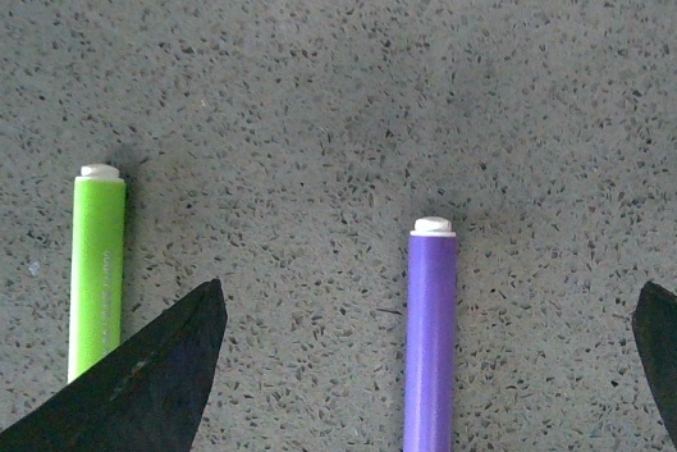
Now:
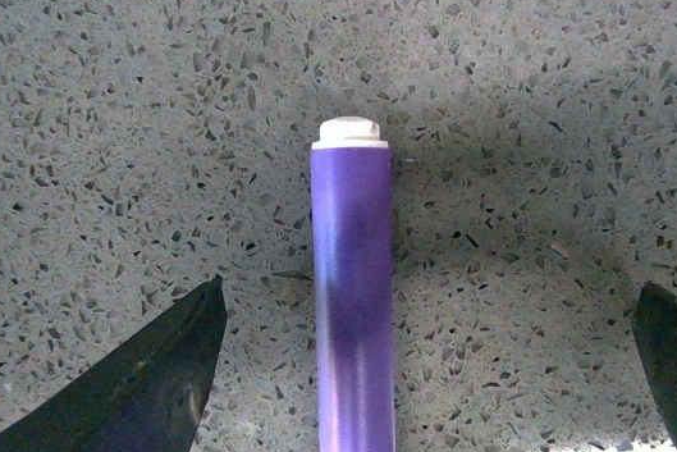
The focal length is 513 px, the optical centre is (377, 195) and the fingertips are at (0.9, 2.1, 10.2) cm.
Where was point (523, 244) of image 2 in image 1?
[533, 298]
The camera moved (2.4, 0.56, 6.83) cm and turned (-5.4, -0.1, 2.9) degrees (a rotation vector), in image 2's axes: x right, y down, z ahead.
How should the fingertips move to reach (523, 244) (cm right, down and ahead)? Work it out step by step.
Same point in image 1: (533, 298)
Lens distortion: small
Without the rotation = (533, 298) rotated by (5.4, 0.1, -2.9) degrees = (536, 241)
Disparity in x = 536 - 523 = 13 px
Pixels from centre = 536 - 377 = 159 px
Depth = (focal length × move right - pixels from centre × move ahead) / disparity = (513 × 2.4 - 159 × 6.83) / 13 = (1231.2 - 1085.97) / 13 = 145.23 / 13 = 11.2 cm
Right of the camera = (x - centre x) × depth / focal length = (523 - 377) × 11.2 / 513 = 3.2 cm
Down from the camera = (y - centre y) × depth / focal length = (244 - 195) × 11.2 / 513 = 1.1 cm
From the fingertips = (right, down, depth) - fingertips = (3.2, 1.1, 11.2) - (0.9, 2.1, 10.2) = (2.3, -1.0, 1.0) cm
Between the fingers? maybe
